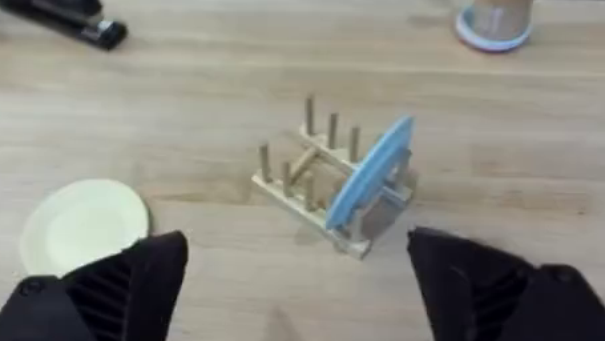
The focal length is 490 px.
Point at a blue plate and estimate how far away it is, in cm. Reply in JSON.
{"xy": [363, 184], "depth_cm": 34.7}
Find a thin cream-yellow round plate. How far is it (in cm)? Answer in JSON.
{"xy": [89, 220], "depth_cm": 45.8}
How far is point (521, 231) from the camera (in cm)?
43.5
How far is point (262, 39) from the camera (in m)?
0.577
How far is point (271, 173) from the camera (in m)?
0.478
